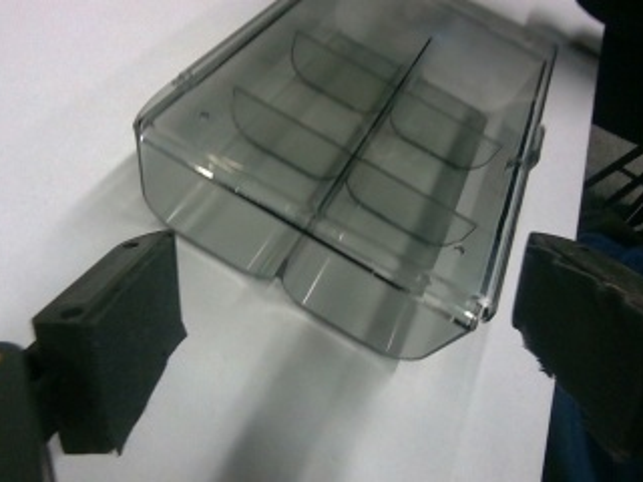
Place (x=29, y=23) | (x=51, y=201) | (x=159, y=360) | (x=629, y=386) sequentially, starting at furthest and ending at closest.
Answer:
(x=29, y=23)
(x=51, y=201)
(x=159, y=360)
(x=629, y=386)

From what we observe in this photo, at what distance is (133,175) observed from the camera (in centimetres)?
18.1

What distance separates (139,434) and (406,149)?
18.0 cm

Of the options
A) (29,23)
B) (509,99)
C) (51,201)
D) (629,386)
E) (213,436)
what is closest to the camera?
(629,386)

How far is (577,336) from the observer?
81 mm

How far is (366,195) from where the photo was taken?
208mm

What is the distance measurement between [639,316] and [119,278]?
8.6 cm

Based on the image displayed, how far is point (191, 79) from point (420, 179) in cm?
12.3

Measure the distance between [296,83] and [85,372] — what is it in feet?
0.671

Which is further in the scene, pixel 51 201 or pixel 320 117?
pixel 320 117

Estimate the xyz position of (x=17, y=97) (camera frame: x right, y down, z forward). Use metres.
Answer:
(-0.133, -0.063, 0.185)

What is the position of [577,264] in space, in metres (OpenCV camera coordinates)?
(0.048, 0.004, 0.082)

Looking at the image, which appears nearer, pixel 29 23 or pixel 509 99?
pixel 29 23

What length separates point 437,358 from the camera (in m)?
0.176

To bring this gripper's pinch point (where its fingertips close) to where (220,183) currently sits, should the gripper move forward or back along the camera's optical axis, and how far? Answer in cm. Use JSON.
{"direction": "forward", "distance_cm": 2.1}

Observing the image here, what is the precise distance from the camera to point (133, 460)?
0.421 ft

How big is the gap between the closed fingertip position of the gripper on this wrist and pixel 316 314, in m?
0.061

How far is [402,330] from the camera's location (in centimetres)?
14.9

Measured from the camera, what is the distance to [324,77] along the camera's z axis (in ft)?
0.809

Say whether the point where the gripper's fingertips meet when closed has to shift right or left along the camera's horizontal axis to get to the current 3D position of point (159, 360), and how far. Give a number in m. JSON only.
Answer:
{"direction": "left", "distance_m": 0.040}

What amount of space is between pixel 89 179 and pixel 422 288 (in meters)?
0.137

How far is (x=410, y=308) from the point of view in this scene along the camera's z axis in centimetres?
13.7

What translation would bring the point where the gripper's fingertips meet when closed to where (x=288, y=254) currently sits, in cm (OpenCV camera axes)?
(-1.7, -0.3, 3.3)

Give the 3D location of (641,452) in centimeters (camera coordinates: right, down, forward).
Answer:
(5.1, 3.4, 7.0)

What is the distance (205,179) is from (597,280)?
0.106m

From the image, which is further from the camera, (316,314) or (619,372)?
(316,314)

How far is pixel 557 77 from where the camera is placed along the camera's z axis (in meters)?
0.329
